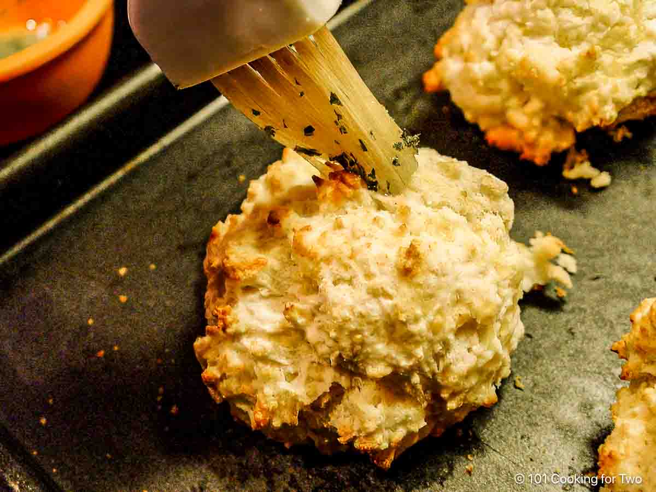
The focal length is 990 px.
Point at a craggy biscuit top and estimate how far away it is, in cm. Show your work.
Position in the image: (363, 304)
Opposite edges: (197, 353), (560, 246)
Size in pixels = sqrt((560 - 197)^2 + (353 - 246)^2) = 378 px
True size: about 8.2 cm
Depth = focal length * true size / size in pixels = 990 * 8.2 / 378 = 21.5 cm
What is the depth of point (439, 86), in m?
0.271
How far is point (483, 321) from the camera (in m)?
0.212
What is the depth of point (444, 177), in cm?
23.9
